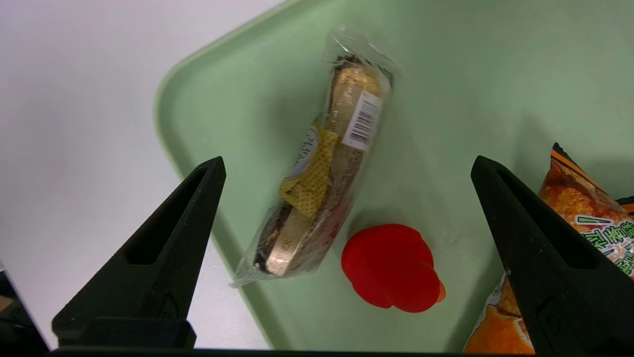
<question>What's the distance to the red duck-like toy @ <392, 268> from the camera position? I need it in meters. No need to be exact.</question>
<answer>0.16 m, roughly.</answer>
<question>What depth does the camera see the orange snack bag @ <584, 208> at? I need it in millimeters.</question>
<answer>133 mm or so.</answer>
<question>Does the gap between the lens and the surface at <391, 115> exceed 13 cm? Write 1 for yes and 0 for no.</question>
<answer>1</answer>
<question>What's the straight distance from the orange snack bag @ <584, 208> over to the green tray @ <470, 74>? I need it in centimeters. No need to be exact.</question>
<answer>My estimate is 9 cm.</answer>
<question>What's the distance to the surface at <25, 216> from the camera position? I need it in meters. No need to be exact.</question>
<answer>Its depth is about 0.20 m.</answer>
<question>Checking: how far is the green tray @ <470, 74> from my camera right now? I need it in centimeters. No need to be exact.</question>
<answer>Roughly 18 cm from the viewpoint.</answer>
